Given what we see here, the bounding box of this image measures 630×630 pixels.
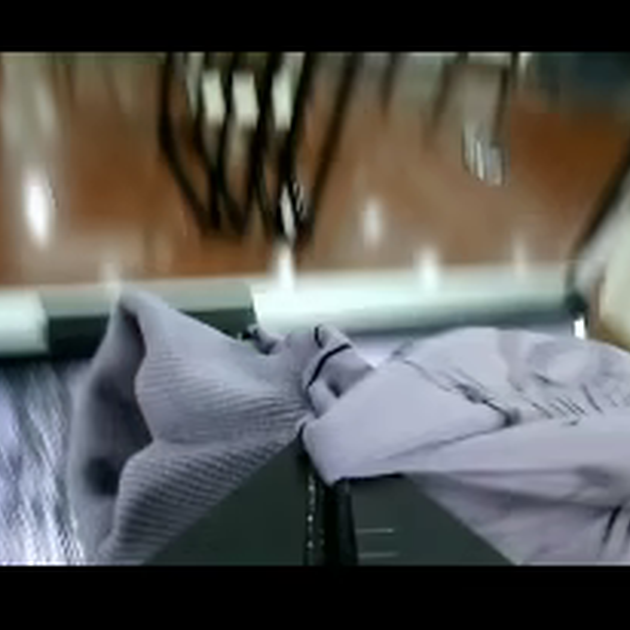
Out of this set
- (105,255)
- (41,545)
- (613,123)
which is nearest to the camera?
(41,545)

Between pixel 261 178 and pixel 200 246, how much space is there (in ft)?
1.037

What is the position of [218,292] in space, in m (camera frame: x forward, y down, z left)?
(1.054, -0.033, 0.138)

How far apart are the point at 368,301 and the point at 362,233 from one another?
1.567 meters

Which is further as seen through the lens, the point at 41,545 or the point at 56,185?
the point at 56,185

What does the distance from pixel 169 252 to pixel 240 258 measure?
23.7 cm

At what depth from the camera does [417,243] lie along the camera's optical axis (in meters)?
2.712

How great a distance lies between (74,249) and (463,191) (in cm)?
154.7

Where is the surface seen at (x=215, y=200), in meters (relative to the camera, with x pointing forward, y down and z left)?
(2.569, -0.402, 0.348)

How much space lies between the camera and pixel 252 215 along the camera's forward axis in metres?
2.609

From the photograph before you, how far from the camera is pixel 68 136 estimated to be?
105.53 inches

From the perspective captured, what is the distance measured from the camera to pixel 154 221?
2504 mm

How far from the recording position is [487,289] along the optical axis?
1.240m

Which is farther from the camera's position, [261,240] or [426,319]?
[261,240]

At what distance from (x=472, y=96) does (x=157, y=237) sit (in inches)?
66.81

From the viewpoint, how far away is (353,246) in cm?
261.2

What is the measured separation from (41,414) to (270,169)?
1.819m

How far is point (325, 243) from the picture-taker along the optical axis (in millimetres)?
2589

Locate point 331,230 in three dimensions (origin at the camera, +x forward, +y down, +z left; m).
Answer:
(2.637, -0.301, -0.060)

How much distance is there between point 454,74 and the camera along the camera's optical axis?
3322 mm

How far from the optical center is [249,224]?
2606mm

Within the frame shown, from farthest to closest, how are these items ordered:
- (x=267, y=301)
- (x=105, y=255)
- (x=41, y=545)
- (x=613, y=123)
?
(x=613, y=123) > (x=105, y=255) > (x=267, y=301) > (x=41, y=545)

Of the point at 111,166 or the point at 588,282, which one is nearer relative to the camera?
the point at 588,282
